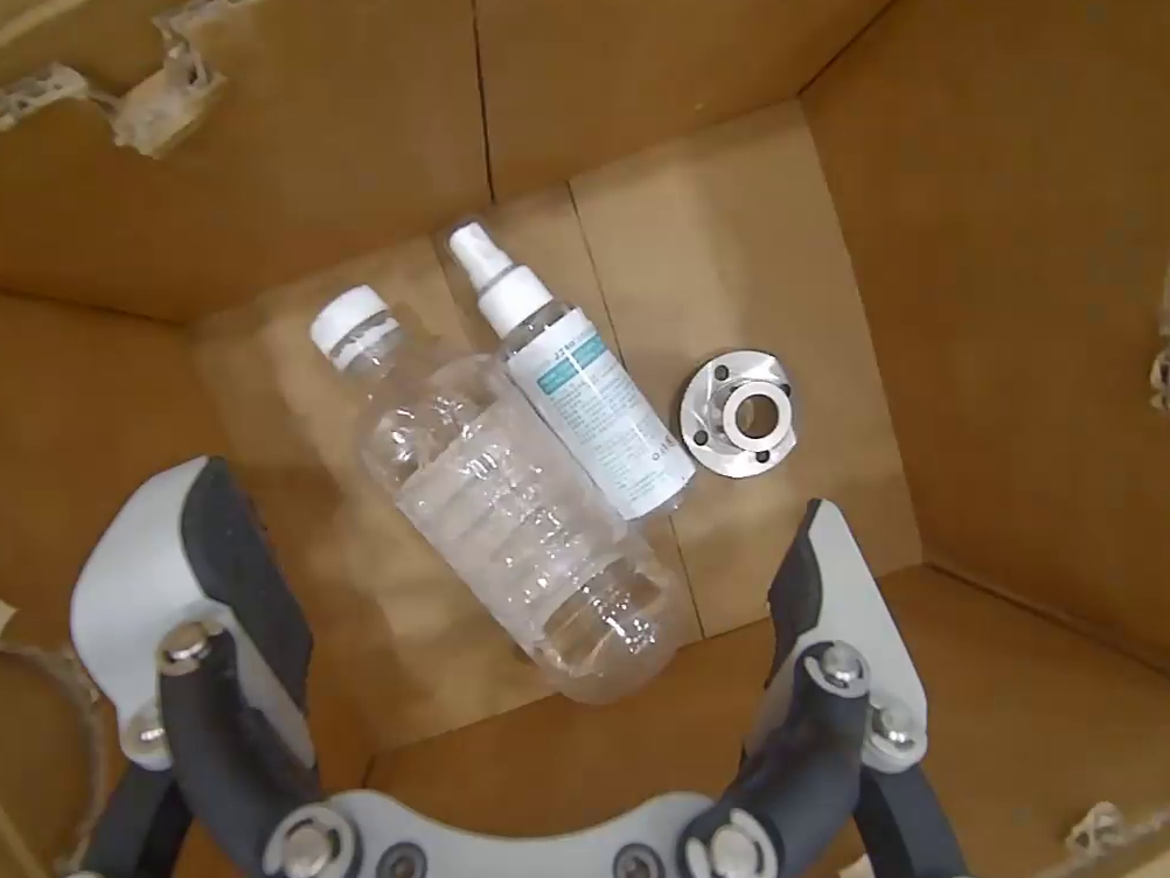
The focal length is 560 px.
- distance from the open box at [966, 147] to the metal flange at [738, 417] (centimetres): 12.1
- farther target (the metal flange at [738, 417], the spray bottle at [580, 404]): metal flange
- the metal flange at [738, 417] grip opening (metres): 0.049
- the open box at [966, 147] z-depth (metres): 0.167
